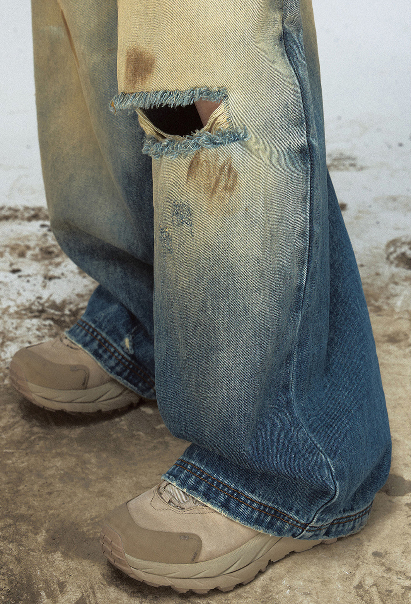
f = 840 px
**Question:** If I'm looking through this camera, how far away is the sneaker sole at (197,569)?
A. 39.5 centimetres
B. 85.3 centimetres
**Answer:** B

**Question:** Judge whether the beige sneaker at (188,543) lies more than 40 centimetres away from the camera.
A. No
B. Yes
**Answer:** B

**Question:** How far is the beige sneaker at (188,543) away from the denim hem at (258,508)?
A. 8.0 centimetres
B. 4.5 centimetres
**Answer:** A

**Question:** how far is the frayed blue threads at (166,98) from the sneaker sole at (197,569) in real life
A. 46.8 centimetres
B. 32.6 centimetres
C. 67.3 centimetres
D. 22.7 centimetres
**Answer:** A

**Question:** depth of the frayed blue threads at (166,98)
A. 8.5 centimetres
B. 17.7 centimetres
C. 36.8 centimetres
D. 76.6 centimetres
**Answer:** D

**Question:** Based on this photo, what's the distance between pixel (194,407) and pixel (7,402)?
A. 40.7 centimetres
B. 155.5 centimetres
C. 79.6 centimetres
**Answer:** A

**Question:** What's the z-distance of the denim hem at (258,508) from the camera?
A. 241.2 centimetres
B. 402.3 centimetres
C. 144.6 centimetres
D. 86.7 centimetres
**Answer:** D

